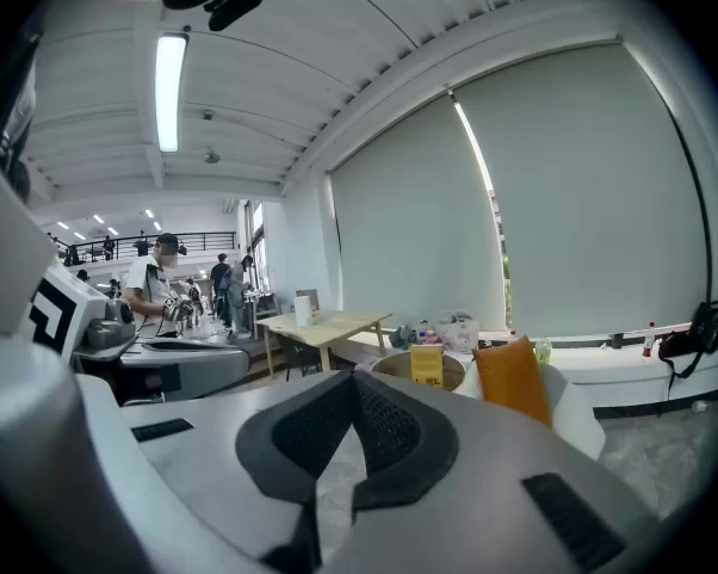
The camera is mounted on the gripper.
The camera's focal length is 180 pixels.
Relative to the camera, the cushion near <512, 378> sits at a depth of 642 mm.
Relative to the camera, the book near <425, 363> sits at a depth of 882 mm.
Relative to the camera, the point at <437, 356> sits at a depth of 857 mm.
